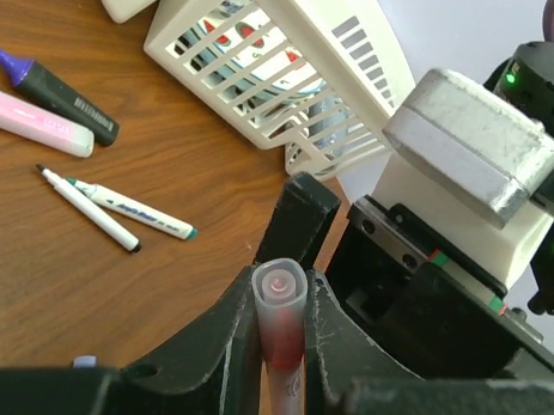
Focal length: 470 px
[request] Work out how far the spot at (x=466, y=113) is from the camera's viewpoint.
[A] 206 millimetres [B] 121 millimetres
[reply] B
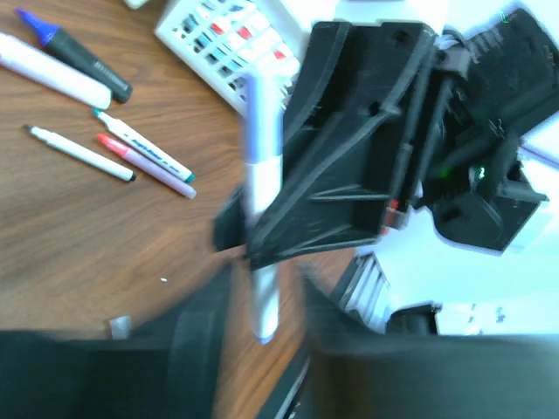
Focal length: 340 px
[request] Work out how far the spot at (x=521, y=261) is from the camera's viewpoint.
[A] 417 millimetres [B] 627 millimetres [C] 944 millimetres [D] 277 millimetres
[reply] B
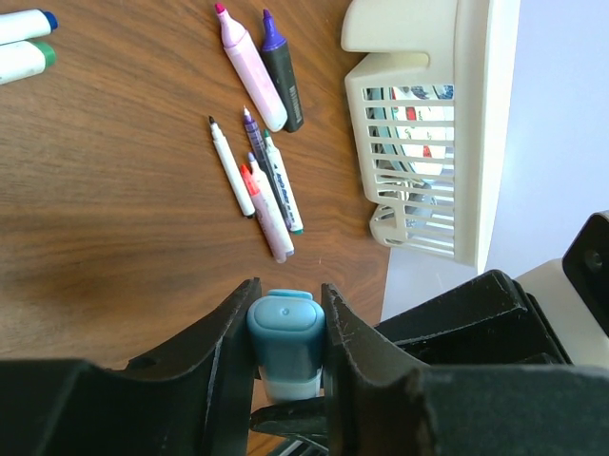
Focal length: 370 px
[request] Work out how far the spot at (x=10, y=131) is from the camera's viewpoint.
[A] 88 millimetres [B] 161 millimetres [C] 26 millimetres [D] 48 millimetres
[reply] B
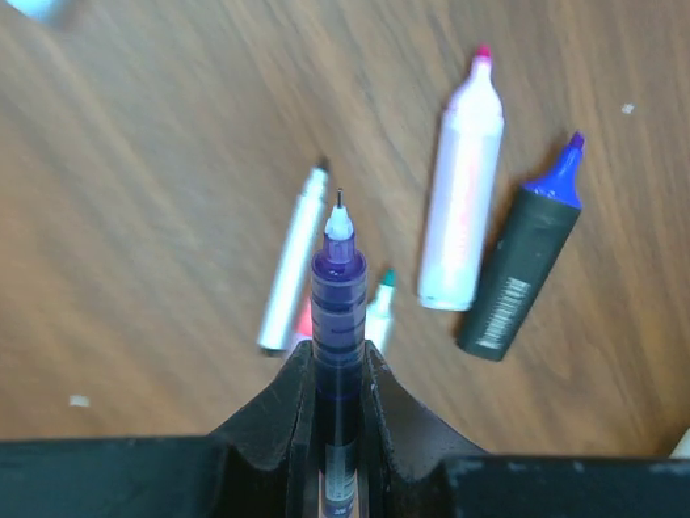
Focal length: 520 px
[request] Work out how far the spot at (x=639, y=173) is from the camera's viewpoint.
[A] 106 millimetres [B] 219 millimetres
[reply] B
